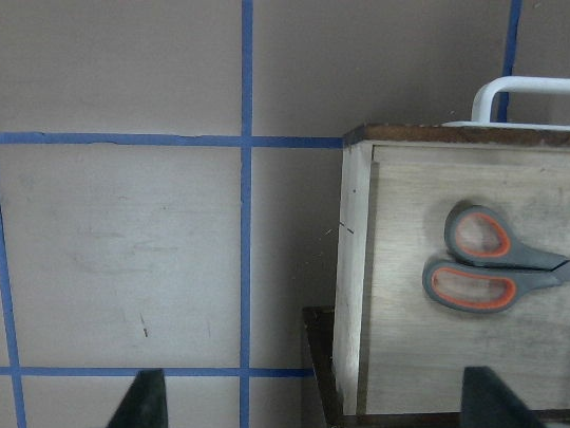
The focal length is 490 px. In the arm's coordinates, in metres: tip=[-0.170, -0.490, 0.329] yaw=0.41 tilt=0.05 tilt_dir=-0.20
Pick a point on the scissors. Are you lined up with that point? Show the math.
Scissors: at (496, 268)
Where the gripper would land: (285, 213)
Error right in the picture ≈ 0.153 m
Error up in the picture ≈ -0.026 m
Picture right, in the arm's axes = (cos(yaw), sin(yaw)) = (cos(0.41), sin(0.41)) = (0.917, 0.399)
Picture up, in the arm's axes = (-sin(yaw), cos(yaw)) = (-0.399, 0.917)
Move = error right · picture right + error up · picture up = 0.153 · (0.917, 0.399) + (-0.026) · (-0.399, 0.917) = (0.151, 0.037) m
Target = tip + move = (-0.170, -0.490) + (0.151, 0.037) = (-0.019, -0.453) m
Distance to move = √(0.151² + 0.037²) = 0.155 m
Lined up (within 0.02 m)? 0.155 ≥ 0.02, so no
